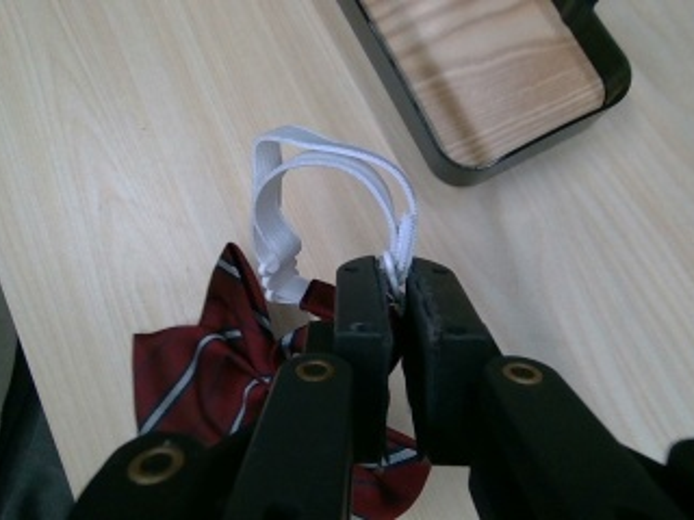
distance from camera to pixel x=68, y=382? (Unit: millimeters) The camera is 237 millimeters from pixel x=68, y=382.
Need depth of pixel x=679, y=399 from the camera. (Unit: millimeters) About 226 millimeters from the camera.
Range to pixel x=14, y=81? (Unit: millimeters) Approximately 263 millimeters.
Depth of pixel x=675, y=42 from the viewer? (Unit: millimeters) It's about 250 millimeters away.
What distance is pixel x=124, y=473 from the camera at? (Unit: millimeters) Approximately 53 millimeters.
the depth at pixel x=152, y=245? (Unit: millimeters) It's about 246 millimeters away.
